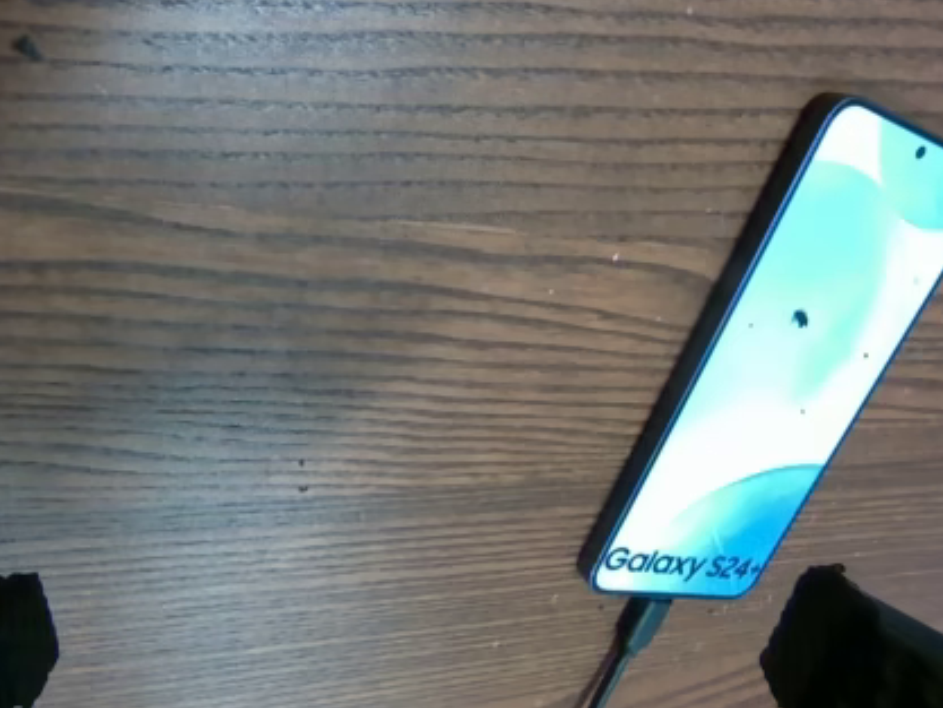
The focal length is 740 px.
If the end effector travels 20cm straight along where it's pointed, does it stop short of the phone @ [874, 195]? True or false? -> false
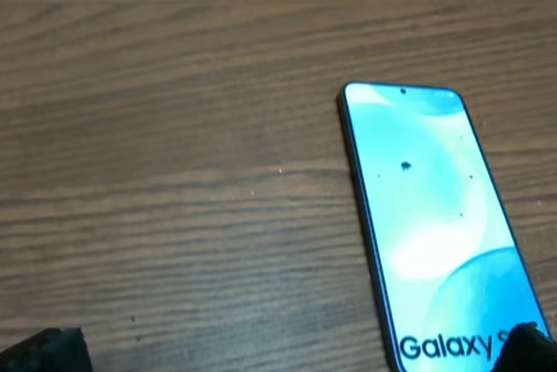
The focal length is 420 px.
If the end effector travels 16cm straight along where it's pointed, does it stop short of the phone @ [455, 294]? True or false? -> false
